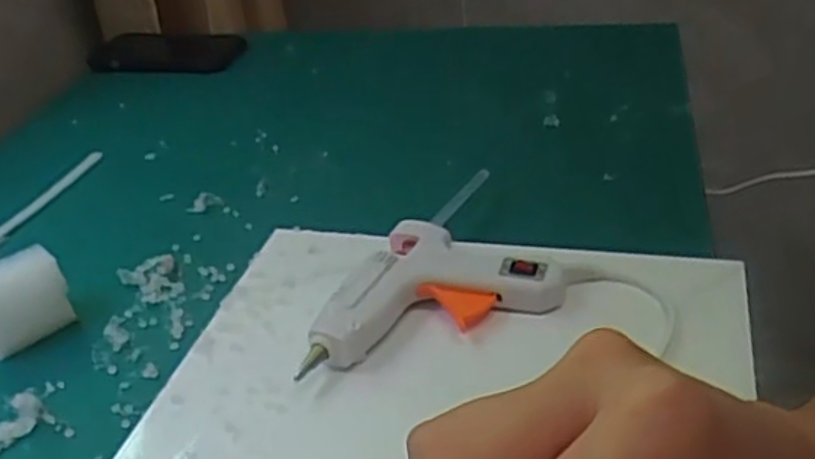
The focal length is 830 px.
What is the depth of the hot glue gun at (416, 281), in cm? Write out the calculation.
Opposite edges: (304, 357), (571, 282)
True size ≈ 15.8 cm
Apparent size = √((571 − 304)² + (357 − 282)²) = 277 px
Depth = focal length × true size / apparent size = 830 × 15.8 / 277 = 47.3 cm
